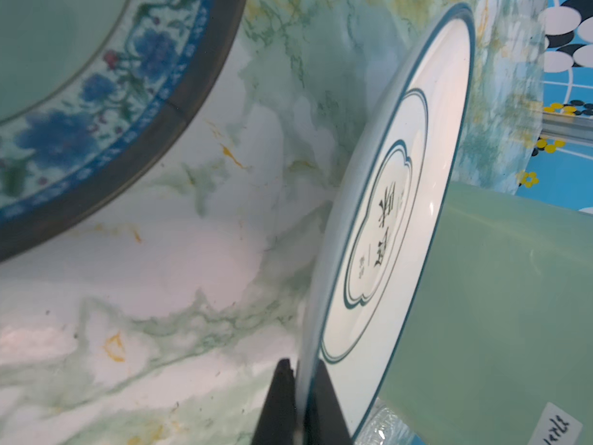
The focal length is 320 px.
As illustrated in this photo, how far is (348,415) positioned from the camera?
0.16 metres

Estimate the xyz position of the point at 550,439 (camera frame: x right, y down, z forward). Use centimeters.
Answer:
(16.7, 13.3, 22.5)

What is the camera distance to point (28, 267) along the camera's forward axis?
0.281 ft

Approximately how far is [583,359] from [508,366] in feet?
0.14

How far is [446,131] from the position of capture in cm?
17.3

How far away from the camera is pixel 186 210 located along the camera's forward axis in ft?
0.37

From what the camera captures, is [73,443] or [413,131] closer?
[73,443]

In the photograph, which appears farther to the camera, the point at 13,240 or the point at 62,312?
the point at 62,312

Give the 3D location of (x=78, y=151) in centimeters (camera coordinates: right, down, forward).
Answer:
(-5.0, -1.6, 7.4)

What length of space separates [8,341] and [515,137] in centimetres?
55.9

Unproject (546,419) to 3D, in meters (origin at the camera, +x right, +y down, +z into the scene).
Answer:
(0.167, 0.122, 0.228)

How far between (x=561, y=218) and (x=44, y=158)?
0.994ft

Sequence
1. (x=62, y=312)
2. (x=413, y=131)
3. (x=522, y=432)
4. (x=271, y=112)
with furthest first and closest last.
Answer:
(x=522, y=432), (x=413, y=131), (x=271, y=112), (x=62, y=312)

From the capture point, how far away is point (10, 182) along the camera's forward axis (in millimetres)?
68

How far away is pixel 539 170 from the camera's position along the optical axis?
2.113ft

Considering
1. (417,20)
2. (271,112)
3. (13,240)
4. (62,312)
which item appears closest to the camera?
(13,240)

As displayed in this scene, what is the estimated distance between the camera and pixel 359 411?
0.560ft

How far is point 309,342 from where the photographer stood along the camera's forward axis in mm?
76

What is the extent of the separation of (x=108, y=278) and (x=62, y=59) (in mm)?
59

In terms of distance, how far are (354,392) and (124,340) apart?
0.362 feet

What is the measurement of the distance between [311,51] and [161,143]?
7.7 centimetres

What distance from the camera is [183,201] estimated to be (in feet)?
0.36

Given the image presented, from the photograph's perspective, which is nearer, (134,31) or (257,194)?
(134,31)
